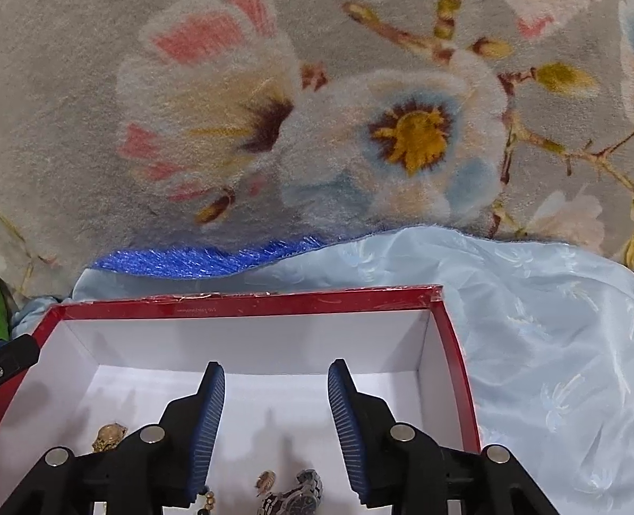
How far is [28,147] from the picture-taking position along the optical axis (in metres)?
0.23

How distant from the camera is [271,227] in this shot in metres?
0.33

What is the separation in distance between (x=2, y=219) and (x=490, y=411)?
1.868 ft

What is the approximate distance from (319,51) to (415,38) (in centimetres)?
7.2

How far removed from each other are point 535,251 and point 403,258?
170 millimetres

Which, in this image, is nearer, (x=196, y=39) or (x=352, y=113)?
(x=196, y=39)

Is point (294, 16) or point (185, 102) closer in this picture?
point (294, 16)

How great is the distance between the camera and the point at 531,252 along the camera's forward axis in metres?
0.31

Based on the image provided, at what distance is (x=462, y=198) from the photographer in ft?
0.99

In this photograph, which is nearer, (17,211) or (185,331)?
(185,331)

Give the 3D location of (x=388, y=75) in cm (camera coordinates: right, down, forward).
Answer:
(5.7, -13.8, 21.9)

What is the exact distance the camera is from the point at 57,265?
1.116 ft

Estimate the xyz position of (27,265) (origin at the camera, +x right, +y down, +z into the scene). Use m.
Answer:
(-0.411, -0.001, 0.337)

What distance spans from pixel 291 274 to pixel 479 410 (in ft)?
0.64

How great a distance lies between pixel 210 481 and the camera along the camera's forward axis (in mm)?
185

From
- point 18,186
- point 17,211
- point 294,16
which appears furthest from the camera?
point 17,211

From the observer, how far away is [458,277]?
0.879 feet

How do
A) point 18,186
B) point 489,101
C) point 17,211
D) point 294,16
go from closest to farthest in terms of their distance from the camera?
1. point 294,16
2. point 489,101
3. point 18,186
4. point 17,211

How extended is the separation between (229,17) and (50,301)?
1.526ft

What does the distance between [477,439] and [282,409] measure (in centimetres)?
15.7

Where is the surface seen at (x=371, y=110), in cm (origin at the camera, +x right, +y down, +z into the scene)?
(4.6, -11.7, 24.2)

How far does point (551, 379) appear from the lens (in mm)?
204

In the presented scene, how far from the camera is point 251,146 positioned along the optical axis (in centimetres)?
26.4
